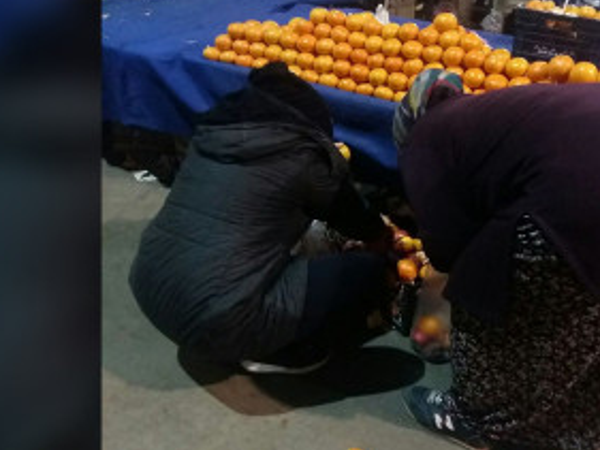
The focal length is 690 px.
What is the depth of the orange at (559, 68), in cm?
237.3
